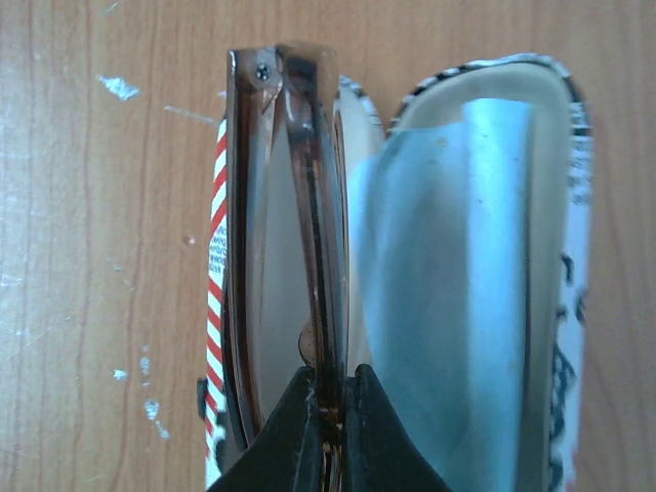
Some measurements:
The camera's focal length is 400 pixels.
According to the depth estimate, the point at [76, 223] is 138mm from the camera.
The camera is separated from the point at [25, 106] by 135mm.
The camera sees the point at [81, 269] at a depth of 138mm.
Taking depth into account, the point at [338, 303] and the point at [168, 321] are 83mm apart.
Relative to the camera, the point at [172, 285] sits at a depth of 143mm.
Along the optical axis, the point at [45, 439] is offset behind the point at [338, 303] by 51mm.
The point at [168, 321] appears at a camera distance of 142mm.
